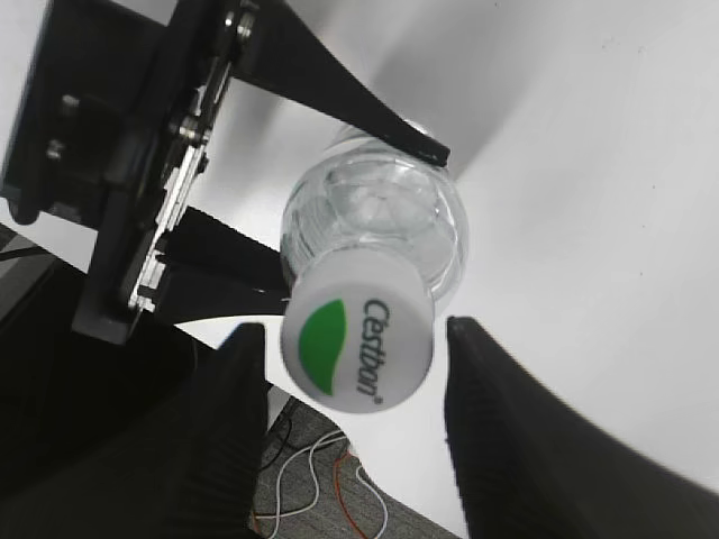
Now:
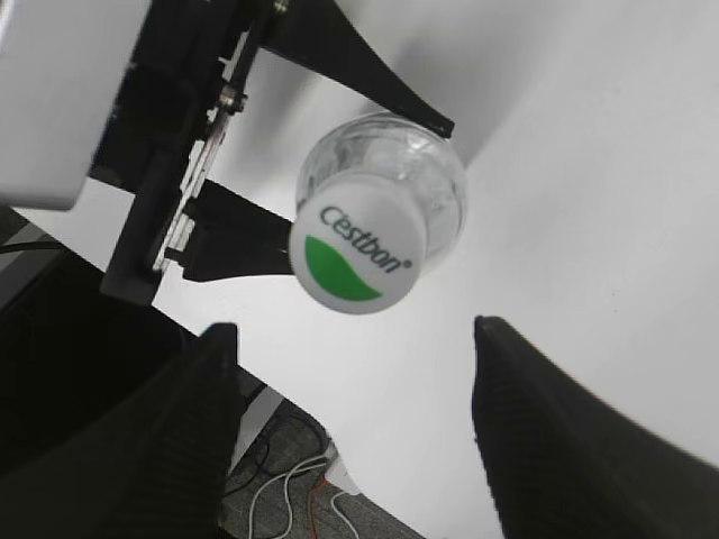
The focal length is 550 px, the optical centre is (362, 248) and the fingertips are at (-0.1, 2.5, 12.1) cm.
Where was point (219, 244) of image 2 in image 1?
[189, 285]
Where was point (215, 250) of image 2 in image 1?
[184, 292]
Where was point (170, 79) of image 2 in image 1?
[118, 117]
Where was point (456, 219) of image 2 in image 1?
[457, 254]
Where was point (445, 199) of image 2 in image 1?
[444, 232]
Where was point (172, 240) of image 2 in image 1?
[144, 278]
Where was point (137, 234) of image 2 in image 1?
[105, 269]
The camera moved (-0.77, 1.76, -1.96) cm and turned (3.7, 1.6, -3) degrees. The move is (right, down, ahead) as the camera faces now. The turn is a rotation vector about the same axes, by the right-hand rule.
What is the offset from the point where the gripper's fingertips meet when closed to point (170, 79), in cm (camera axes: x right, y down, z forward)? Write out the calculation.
Same point in image 1: (118, 117)
Lens distortion: small
With the camera's turn undone = (118, 117) rotated by (-3.7, -1.6, 3) degrees = (109, 140)
Parallax in x = 109 - 170 = -61 px
Pixels from centre = 109 - 362 = -253 px
Depth = (focal length · move right - pixels from centre · move ahead) / parallax = (550 · (-0.77) - (-253) · (-1.96)) / (-61) = (-423.5 - 495.88) / (-61) = -919.38 / (-61) = 15.1 cm
Right of the camera = (x - centre x) · depth / focal length = (170 - 362) · 15.1 / 550 = -5.3 cm
Down from the camera = (y - centre y) · depth / focal length = (79 - 248) · 15.1 / 550 = -4.6 cm
Offset = (right, down, depth) - fingertips = (-5.3, -4.6, 15.1) - (-0.1, 2.5, 12.1) = (-5.2, -7.1, 3.0) cm
Between the fingers? no
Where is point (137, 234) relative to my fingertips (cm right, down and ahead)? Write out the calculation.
Same point in image 1: (105, 269)
Lens distortion: small
With the camera's turn undone = (105, 269) rotated by (-3.7, -1.6, 3) degrees = (83, 291)
Parallax in y = 291 - 234 = 57 px
Pixels from centre = 291 - 248 = 43 px
Depth = (focal length · move down - pixels from centre · move ahead) / parallax = (550 · 1.76 - 43 · (-1.96)) / 57 = (968 - (-84.28)) / 57 = 1052.28 / 57 = 18.5 cm
Right of the camera = (x - centre x) · depth / focal length = (137 - 362) · 18.5 / 550 = -7.6 cm
Down from the camera = (y - centre y) · depth / focal length = (234 - 248) · 18.5 / 550 = -0.5 cm
Offset = (right, down, depth) - fingertips = (-7.6, -0.5, 18.5) - (-0.1, 2.5, 12.1) = (-7.5, -3.0, 6.4) cm
Between the fingers? no
